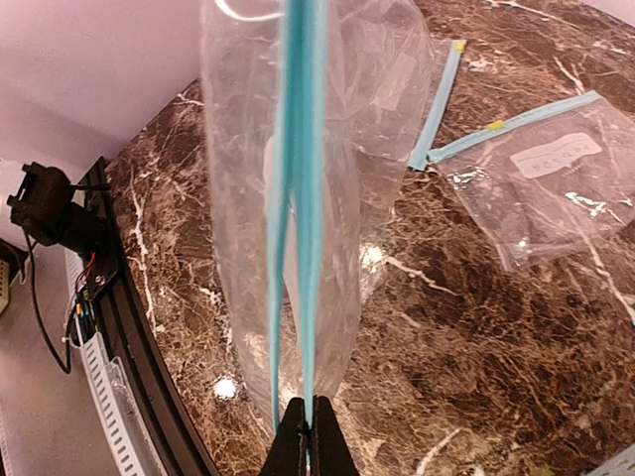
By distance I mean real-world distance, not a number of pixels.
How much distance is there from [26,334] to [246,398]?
19.12 inches

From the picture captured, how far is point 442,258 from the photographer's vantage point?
246 mm

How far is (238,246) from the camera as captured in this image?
325mm

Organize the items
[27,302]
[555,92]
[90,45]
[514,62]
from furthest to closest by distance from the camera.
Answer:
[27,302]
[90,45]
[514,62]
[555,92]

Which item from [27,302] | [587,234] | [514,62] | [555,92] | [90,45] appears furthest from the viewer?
[27,302]

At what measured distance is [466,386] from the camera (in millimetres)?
201

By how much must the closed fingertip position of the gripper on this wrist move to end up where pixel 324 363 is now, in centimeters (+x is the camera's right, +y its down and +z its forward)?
(1.2, 4.2, 15.2)

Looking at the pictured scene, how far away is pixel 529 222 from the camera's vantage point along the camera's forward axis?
0.744 ft

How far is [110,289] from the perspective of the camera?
0.384m

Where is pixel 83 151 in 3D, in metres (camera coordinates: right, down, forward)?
(-0.416, -0.162, 0.523)

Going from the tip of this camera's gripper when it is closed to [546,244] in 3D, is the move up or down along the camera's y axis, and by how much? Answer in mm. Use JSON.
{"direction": "up", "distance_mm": 48}

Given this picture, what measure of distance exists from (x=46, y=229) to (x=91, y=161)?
0.909 ft

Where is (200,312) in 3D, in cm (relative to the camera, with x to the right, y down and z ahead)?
(-10.3, 7.1, 31.2)

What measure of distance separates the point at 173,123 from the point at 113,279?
259 mm

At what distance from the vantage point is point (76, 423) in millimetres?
316

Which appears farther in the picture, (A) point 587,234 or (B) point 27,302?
(B) point 27,302

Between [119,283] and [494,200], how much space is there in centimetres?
41.9

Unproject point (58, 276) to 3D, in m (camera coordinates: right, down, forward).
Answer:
(-0.416, 0.062, 0.458)

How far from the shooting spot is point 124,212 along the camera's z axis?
441mm

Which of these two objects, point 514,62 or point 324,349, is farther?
point 514,62

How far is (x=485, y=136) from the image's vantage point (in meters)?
0.269

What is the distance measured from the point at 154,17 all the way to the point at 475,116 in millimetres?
518

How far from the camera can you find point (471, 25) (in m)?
0.339

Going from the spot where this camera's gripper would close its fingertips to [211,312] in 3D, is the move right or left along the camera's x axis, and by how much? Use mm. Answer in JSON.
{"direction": "left", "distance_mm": 91}

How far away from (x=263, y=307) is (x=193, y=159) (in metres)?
0.238

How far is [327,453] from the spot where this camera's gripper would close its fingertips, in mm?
31

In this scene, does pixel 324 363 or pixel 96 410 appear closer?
pixel 324 363
